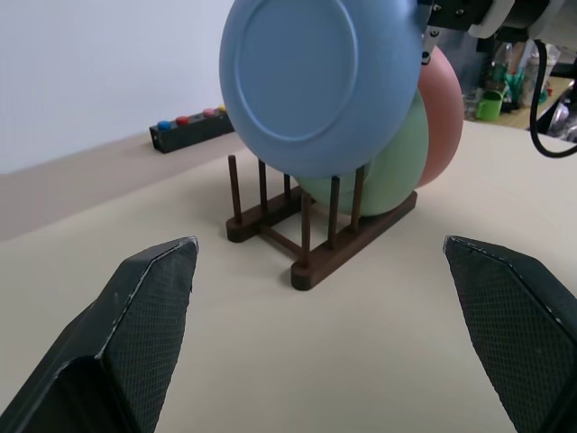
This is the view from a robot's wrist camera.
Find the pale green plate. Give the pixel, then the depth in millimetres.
(388, 170), 308 mm
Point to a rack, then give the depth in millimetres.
(306, 244), 296 mm
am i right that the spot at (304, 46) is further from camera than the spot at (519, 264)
Yes
